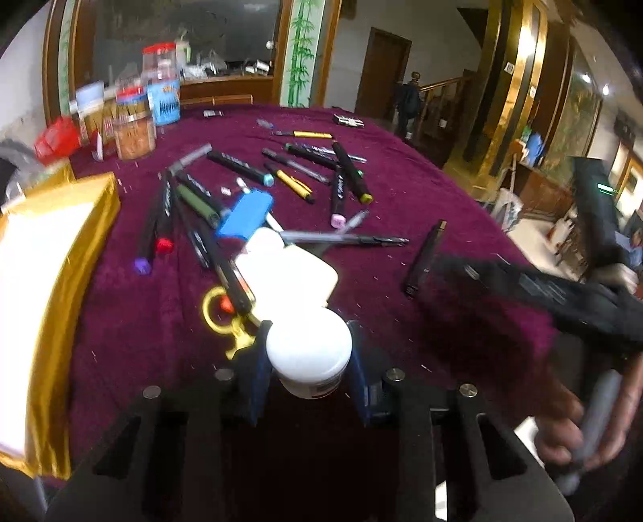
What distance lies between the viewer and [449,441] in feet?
0.170

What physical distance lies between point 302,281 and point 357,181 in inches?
6.99

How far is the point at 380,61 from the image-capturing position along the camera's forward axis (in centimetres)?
338.8

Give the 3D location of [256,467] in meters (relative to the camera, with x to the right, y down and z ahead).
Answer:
(-0.028, 0.108, 0.096)

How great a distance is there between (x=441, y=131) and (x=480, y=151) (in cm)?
147.0

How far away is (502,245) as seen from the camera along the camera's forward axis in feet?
1.018

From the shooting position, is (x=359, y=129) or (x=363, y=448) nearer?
(x=363, y=448)

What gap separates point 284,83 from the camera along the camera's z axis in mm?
1135

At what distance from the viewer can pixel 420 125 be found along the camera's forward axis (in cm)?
271.5

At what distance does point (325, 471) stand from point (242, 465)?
0.045 meters

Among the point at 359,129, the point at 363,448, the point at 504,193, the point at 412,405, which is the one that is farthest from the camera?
the point at 504,193

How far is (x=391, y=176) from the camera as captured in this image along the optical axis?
0.385m

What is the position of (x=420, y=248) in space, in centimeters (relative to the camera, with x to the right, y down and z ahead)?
(12.2, -1.7, 25.3)

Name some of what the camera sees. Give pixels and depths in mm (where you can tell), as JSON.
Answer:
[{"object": "white box", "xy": [287, 277], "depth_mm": 172}, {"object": "small white jar", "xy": [308, 357], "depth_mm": 92}, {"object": "gold-rimmed open box", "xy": [52, 257]}, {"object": "blue box", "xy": [245, 214], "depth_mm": 210}]

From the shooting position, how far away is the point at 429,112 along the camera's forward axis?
262.2cm

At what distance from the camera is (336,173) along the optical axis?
0.310m

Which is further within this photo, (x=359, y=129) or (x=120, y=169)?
(x=359, y=129)

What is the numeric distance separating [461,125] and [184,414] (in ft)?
8.746
